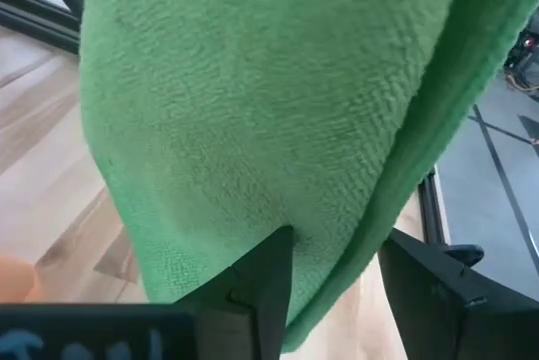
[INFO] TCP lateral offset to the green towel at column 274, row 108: 2 centimetres left.
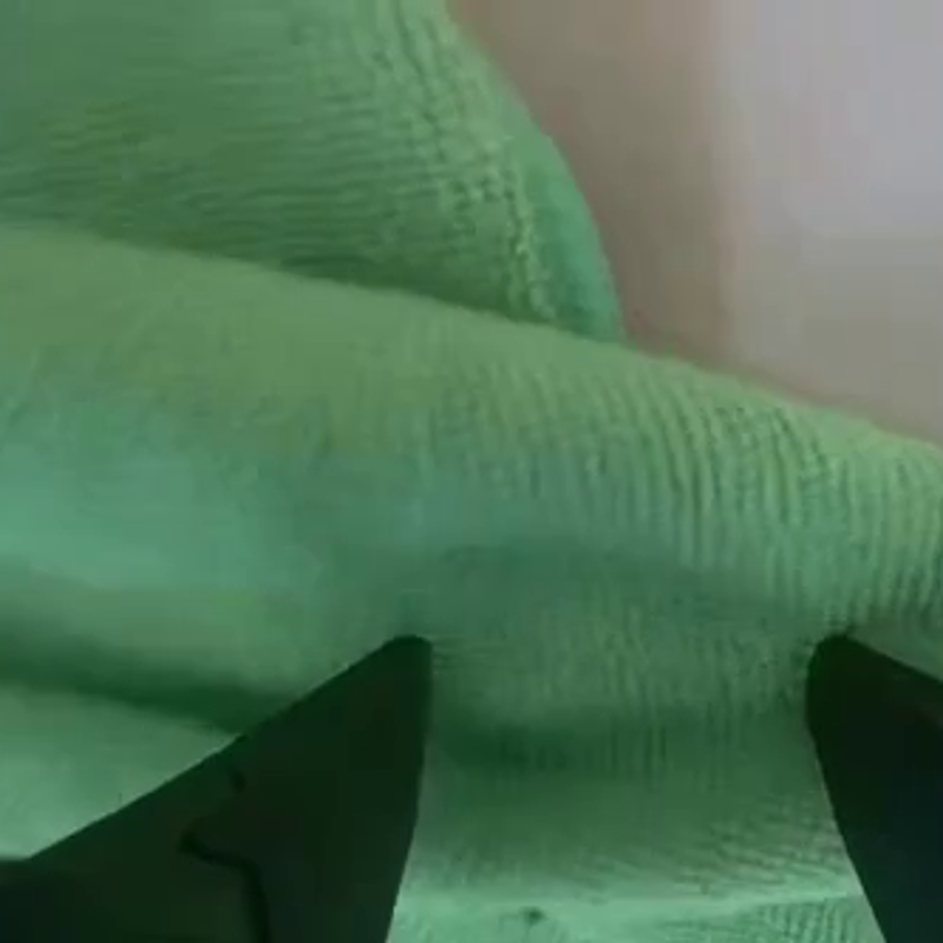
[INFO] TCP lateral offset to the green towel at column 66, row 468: 6 centimetres left.
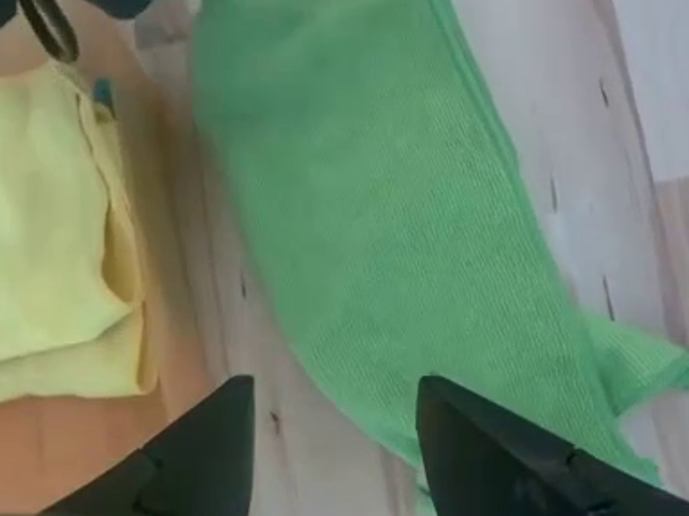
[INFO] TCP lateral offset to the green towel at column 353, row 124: 3 centimetres right.
